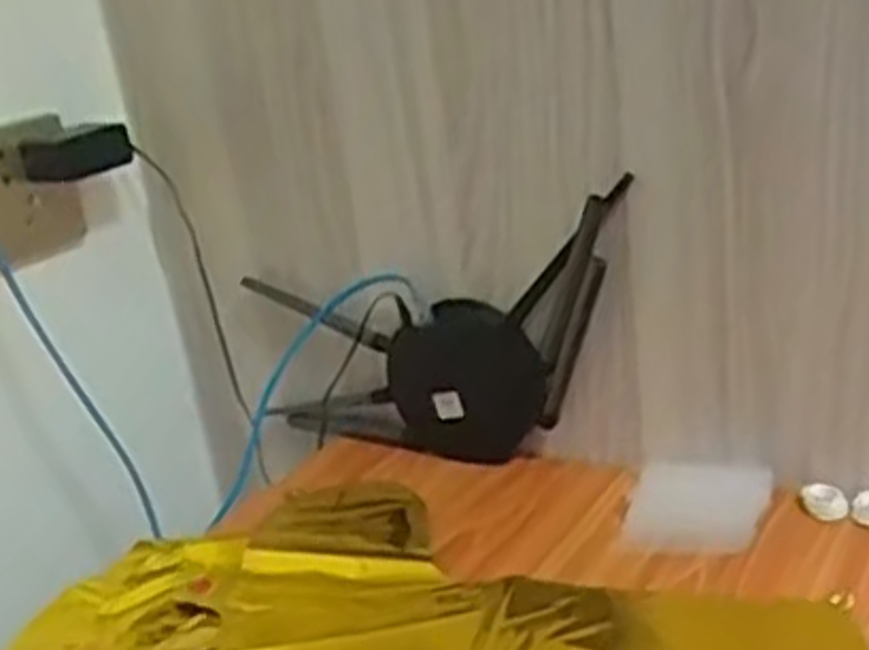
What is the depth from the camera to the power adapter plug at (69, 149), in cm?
86.9
